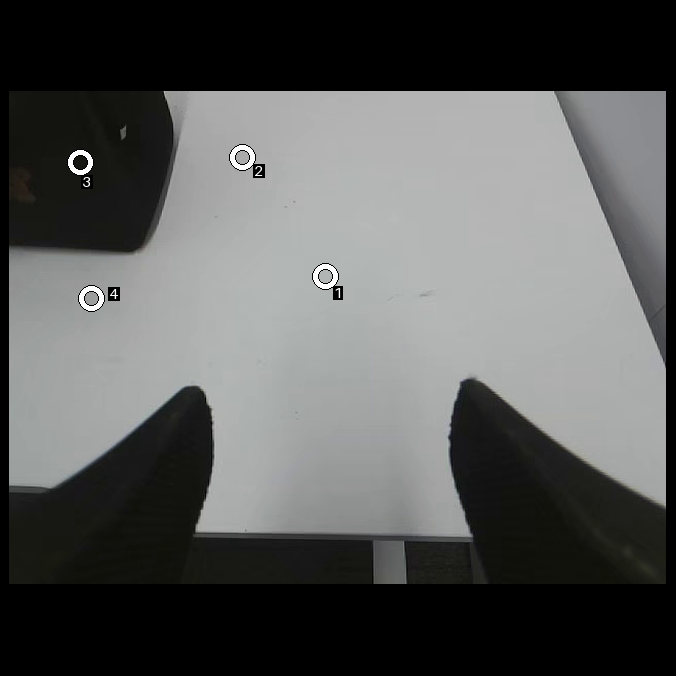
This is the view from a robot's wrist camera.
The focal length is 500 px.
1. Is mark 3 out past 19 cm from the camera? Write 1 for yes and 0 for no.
1
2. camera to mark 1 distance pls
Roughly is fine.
41 cm
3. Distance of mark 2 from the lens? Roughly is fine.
48 cm
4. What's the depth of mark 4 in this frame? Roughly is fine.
39 cm
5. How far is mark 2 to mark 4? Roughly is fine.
19 cm
